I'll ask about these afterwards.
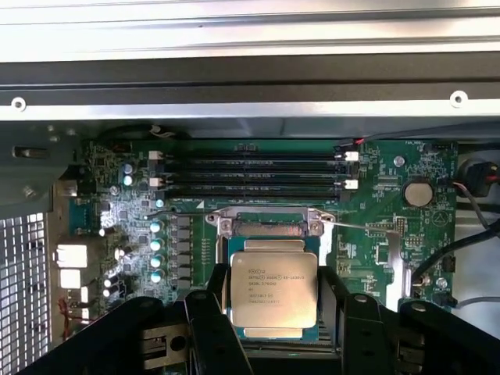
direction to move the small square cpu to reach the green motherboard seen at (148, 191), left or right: left
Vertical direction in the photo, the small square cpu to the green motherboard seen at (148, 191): up.
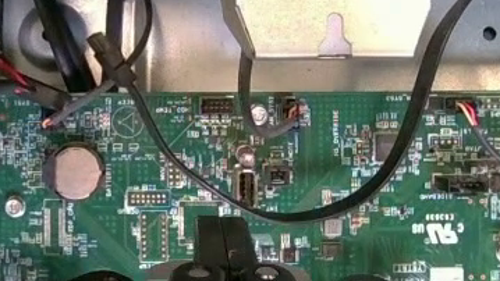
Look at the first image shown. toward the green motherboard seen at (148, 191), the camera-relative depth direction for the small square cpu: farther
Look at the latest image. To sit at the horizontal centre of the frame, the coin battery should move right.
